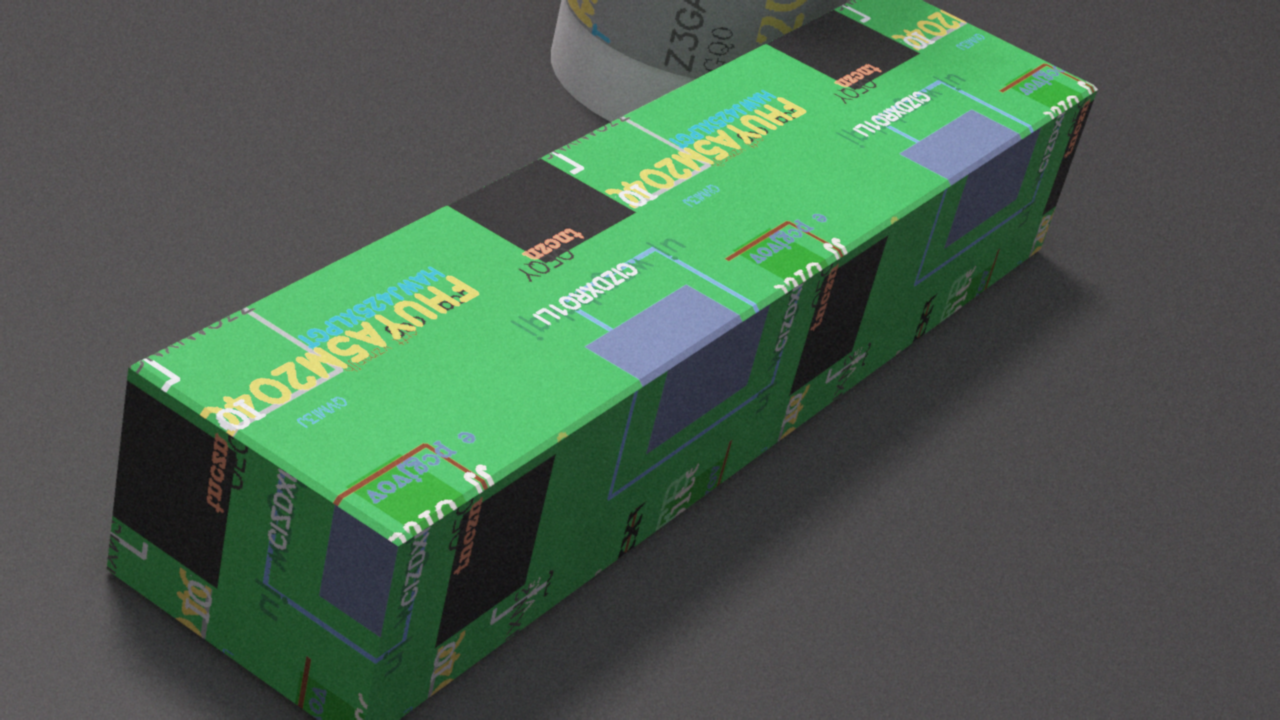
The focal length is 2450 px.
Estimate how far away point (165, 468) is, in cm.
32.9
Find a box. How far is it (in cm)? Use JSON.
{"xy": [576, 352], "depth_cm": 34.8}
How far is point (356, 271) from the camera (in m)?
0.353
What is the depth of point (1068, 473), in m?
0.415
